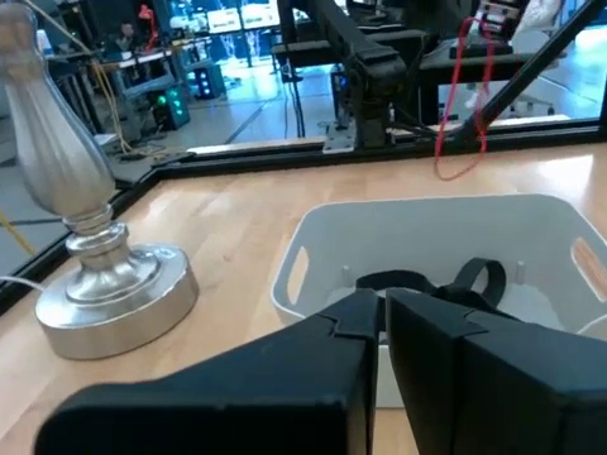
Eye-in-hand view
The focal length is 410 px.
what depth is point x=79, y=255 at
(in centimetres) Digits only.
34.2
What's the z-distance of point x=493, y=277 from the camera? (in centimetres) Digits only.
31.1
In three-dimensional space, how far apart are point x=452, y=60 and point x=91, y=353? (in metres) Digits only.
1.036
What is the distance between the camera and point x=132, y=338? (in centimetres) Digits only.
33.4
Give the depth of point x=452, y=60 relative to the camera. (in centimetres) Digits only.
103.0
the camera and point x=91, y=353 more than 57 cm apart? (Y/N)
N.
